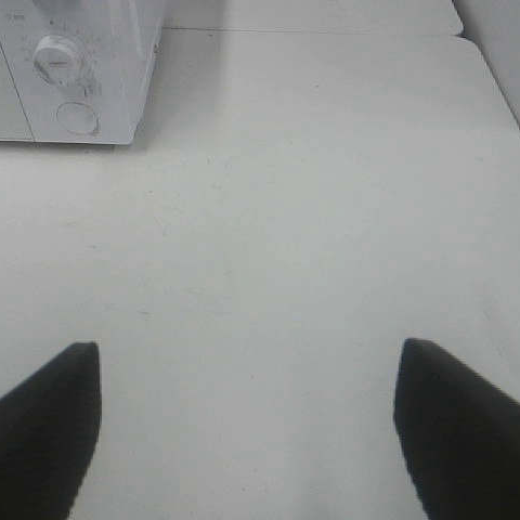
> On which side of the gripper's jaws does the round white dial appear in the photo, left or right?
Left.
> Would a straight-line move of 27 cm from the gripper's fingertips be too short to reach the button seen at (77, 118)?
Yep.
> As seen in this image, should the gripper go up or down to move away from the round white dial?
Down.
